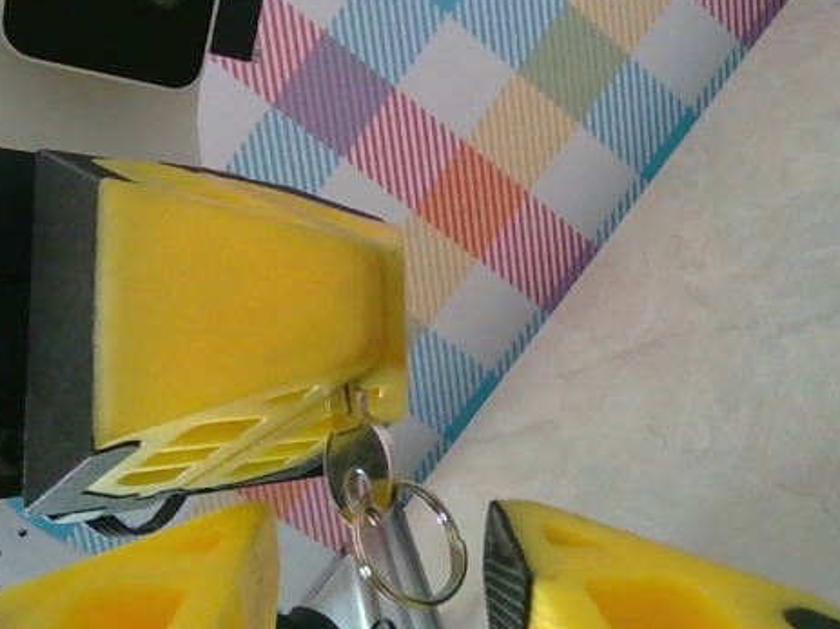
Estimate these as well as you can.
Q1. The distance from the gripper fingertips to the key at (x=361, y=461) is what?
A1. My estimate: 1.5 cm.

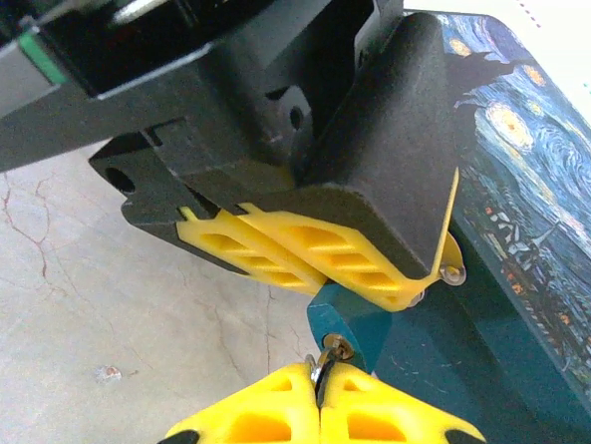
Q2. The distance from the gripper fingertips to the Starry Night tin at (x=538, y=199) is what?
A2. My estimate: 9.5 cm.

